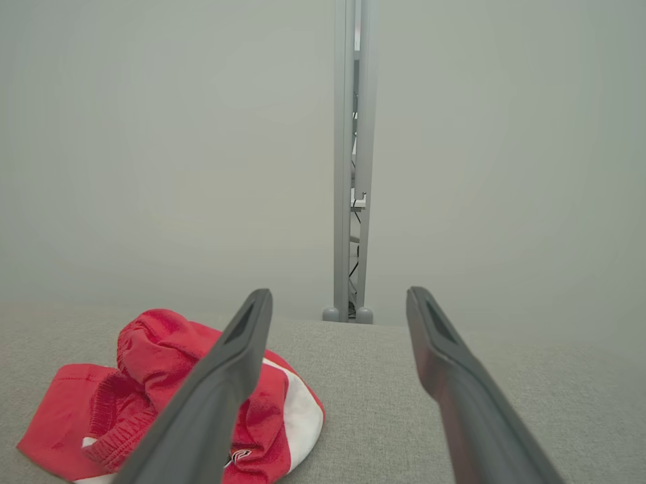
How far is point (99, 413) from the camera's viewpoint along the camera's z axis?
250 mm

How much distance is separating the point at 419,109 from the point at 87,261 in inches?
31.30

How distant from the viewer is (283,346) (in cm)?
39.3

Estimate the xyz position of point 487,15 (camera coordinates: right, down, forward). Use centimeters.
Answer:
(27.6, -38.2, 54.8)

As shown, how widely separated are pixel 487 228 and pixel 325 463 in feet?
1.824

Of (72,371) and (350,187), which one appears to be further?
(350,187)

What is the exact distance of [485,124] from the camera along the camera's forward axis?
1.967ft

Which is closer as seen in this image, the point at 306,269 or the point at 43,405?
the point at 43,405

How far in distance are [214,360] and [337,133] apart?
0.615 meters

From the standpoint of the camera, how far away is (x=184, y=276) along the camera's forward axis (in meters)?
0.766

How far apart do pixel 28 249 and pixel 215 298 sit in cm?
46.1

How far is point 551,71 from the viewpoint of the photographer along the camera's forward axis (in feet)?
1.821

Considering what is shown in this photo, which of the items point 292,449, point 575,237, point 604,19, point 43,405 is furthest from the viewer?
point 575,237

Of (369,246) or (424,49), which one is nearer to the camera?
(424,49)

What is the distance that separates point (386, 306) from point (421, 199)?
0.249 meters

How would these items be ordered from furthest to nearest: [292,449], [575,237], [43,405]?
[575,237], [43,405], [292,449]

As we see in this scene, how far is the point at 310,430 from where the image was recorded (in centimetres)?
24.8

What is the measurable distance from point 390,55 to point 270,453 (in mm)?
622

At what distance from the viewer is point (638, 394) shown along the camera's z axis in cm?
31.8

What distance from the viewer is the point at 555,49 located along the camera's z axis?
1.785 feet

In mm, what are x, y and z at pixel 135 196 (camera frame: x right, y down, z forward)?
(-400, -96, 724)

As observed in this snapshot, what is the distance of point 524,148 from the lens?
599 millimetres

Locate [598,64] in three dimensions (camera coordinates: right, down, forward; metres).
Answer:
(0.466, -0.302, 0.539)
